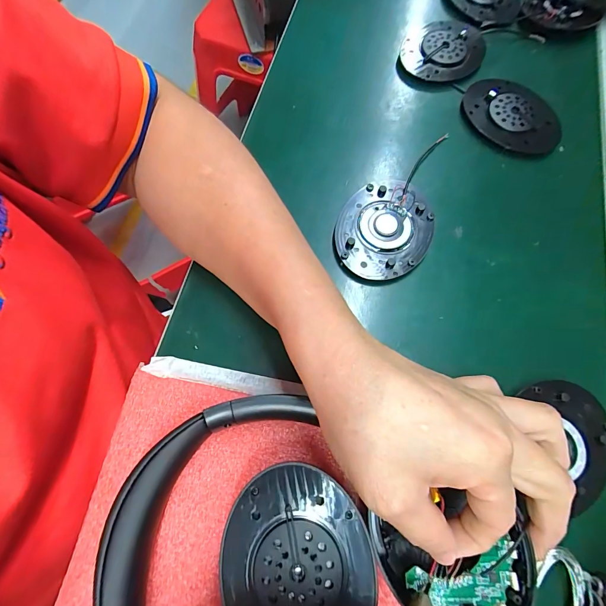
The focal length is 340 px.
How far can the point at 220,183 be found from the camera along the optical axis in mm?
195

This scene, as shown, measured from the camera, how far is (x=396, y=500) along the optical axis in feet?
0.454

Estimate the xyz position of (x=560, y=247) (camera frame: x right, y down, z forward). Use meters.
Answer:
(0.196, -0.042, 0.260)

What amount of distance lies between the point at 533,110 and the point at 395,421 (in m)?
0.303

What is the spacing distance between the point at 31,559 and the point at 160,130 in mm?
293

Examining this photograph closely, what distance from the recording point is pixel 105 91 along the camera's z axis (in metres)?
0.181

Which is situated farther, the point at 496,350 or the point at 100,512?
the point at 496,350

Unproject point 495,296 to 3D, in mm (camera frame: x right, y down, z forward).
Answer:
(138, -5, 245)

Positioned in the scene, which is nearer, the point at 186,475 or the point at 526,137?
the point at 186,475

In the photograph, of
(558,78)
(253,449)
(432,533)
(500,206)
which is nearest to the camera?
(432,533)

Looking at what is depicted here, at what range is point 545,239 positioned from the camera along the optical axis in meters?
0.261

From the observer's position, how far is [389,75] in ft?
1.036

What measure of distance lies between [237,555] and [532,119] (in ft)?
1.234

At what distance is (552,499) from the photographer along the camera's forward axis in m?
0.155

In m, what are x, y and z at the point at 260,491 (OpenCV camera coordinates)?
(-0.021, 0.095, 0.173)

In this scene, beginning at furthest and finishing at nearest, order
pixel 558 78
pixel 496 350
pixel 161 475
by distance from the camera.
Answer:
1. pixel 558 78
2. pixel 496 350
3. pixel 161 475

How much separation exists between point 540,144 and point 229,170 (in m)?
0.260

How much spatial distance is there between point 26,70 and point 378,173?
0.217m

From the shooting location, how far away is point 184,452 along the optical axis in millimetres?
184

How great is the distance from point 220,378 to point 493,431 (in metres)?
0.157

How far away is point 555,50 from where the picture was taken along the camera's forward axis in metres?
0.327

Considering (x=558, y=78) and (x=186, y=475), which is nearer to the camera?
(x=186, y=475)

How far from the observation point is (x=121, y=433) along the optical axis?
205 millimetres
